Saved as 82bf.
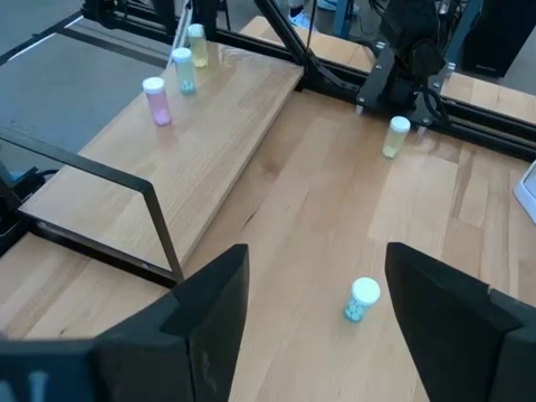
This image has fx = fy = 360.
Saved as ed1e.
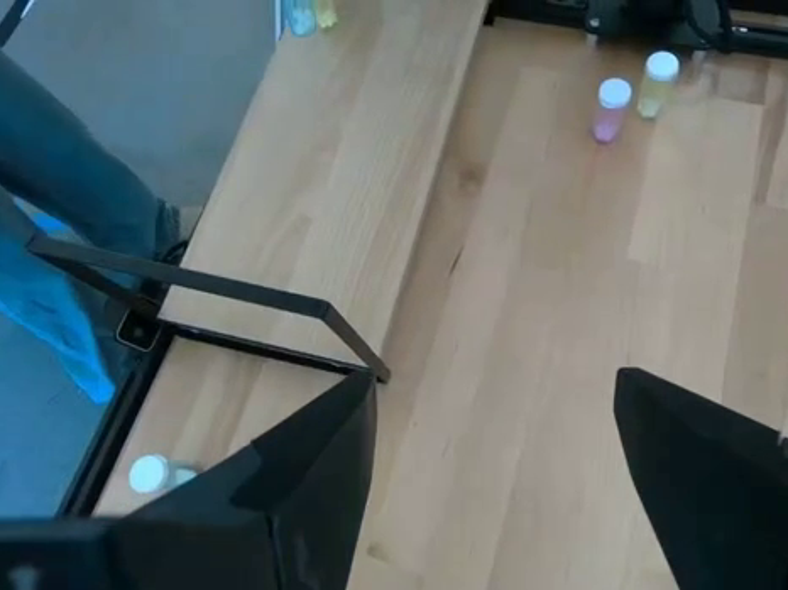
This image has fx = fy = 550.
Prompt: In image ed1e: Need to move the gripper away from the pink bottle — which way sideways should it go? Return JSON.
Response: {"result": "left"}

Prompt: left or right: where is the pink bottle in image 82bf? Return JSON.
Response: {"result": "left"}

